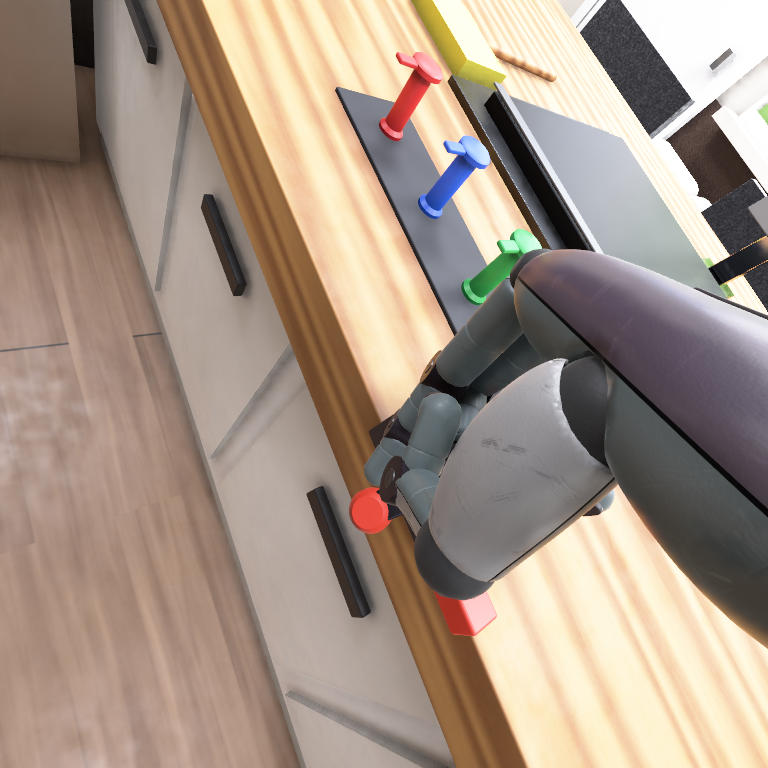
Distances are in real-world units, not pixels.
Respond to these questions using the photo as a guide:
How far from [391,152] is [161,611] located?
1.01m

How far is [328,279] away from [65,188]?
1.29 meters

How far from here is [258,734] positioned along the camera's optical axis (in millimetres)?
921

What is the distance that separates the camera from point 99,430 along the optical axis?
3.279 ft

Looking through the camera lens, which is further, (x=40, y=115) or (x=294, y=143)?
(x=40, y=115)

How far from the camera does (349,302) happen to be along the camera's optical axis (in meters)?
0.35

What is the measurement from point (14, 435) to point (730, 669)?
1260 millimetres

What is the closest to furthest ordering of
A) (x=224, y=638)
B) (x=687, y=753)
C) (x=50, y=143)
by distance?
(x=687, y=753)
(x=224, y=638)
(x=50, y=143)

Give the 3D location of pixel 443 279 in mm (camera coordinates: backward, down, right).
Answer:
(-425, -105, 60)

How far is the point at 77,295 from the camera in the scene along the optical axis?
1.10 meters

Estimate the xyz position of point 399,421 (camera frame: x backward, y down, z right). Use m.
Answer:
(-0.176, 0.016, 0.006)

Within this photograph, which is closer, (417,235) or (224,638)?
(417,235)

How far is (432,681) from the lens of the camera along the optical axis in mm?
336

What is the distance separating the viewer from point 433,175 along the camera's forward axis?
497 millimetres

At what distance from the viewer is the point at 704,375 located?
0.199 feet

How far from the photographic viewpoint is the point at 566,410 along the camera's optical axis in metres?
0.08

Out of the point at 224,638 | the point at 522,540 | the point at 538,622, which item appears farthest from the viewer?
the point at 224,638

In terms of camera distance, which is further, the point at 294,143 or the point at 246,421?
the point at 246,421

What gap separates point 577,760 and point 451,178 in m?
0.49

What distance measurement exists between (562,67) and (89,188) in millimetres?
1319

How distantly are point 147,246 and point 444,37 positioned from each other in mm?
803

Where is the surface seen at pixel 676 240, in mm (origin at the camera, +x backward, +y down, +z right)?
(-788, -268, 547)

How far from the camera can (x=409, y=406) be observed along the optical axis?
172mm
